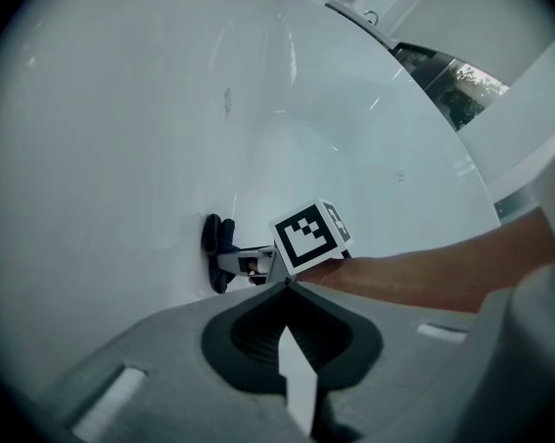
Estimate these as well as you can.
Q1. How far from the camera would you say the spot at pixel 224,269 is?
A1. Approx. 22.3 cm.

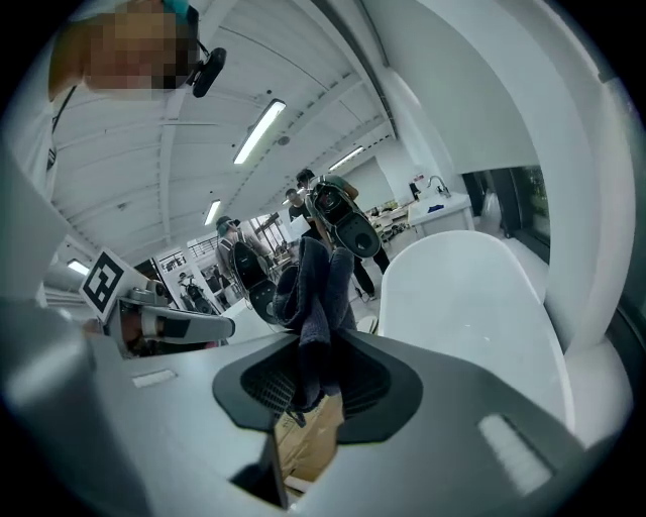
Q2. How far from the camera would you say the spot at pixel 440,314 is?
A2. Approx. 77.5 cm.

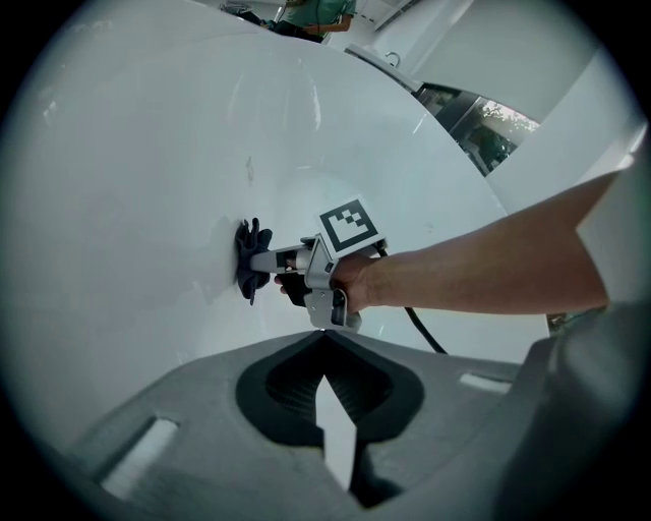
Q3. How far from the camera would you say the spot at pixel 367,189 is?
A3. Approx. 65.1 cm.

